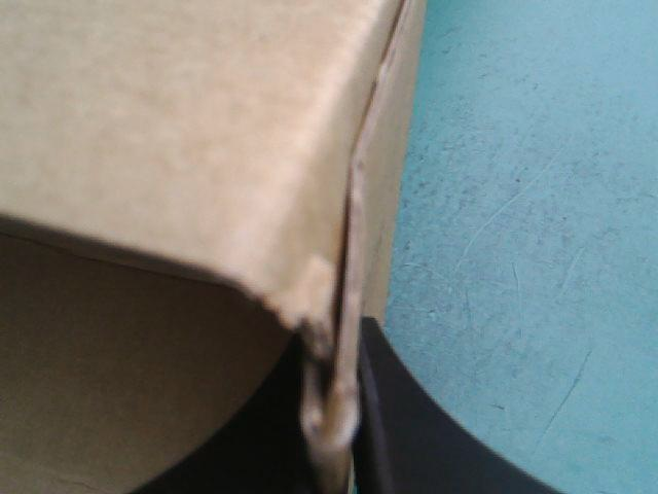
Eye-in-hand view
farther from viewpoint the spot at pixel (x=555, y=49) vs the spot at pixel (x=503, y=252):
The spot at pixel (x=555, y=49)
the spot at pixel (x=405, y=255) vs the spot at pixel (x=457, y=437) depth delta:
190mm
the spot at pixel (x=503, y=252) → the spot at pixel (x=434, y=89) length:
115mm
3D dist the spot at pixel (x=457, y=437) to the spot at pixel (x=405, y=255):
191mm
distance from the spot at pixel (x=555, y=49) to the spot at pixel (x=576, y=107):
48mm
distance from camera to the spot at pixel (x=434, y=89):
315mm
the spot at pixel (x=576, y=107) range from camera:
303mm
